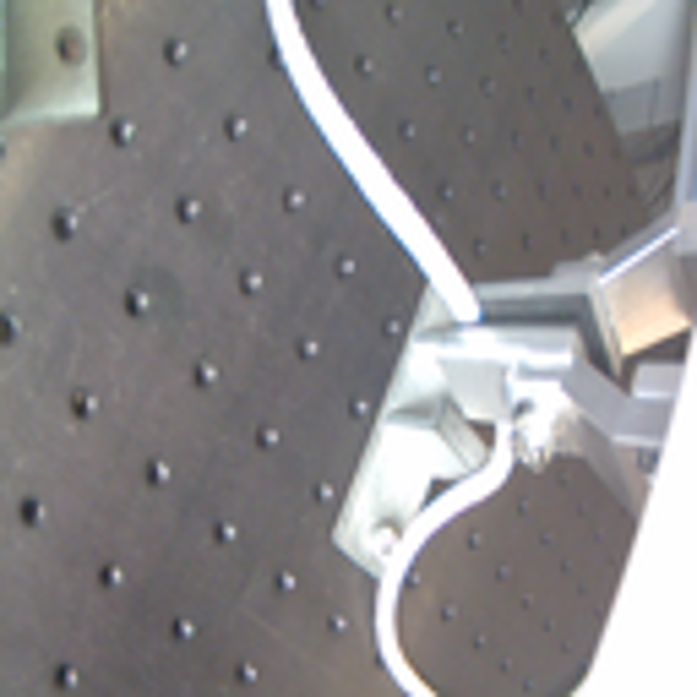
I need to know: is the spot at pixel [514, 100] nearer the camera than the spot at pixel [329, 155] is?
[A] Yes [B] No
B
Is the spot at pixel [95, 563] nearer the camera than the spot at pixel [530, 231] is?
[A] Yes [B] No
A
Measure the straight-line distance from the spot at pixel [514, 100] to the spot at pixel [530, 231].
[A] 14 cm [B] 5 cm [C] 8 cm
B
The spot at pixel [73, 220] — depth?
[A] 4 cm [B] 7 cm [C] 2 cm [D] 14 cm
D
